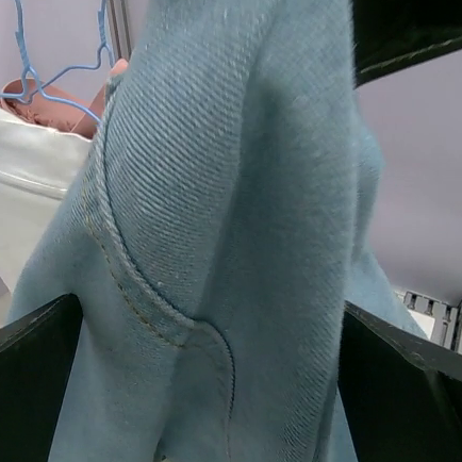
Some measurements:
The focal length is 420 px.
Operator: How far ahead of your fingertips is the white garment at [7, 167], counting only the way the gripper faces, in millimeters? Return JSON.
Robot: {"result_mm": 273}
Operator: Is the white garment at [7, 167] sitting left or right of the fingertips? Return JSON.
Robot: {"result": "left"}
